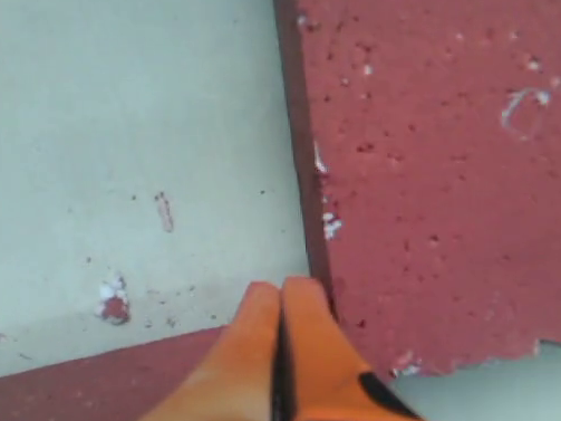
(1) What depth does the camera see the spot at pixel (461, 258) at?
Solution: 12.0 cm
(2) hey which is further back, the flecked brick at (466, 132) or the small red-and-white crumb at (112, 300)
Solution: the small red-and-white crumb
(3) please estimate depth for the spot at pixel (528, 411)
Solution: 18.6 cm
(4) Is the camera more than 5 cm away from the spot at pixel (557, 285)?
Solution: yes
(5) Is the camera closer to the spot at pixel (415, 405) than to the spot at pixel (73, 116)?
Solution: no
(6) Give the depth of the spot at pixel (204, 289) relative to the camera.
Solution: 16.8 cm
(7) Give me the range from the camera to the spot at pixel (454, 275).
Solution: 12.1 cm
